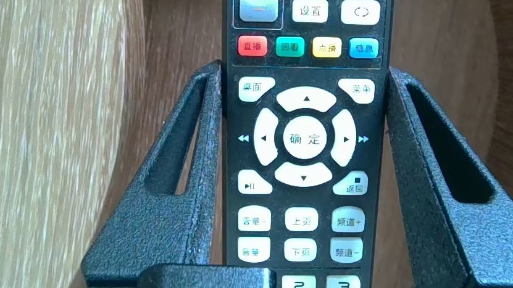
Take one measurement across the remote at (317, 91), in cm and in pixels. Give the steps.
Physical size ~ 4.5 cm
Edges: (223, 85), (384, 96)
Size in the image = sqrt((384 - 223)**2 + (96 - 85)**2) = 161 px
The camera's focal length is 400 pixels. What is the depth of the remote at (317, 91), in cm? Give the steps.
Distance from the camera = focal length * physical size / size in the image = 400 * 4.5 / 161 = 11.2 cm
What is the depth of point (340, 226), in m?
0.118
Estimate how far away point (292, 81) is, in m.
0.113
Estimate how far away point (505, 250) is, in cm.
6.6
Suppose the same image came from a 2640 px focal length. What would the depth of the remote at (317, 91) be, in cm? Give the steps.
Distance from the camera = focal length * physical size / size in the image = 2640 * 4.5 / 161 = 73.8 cm
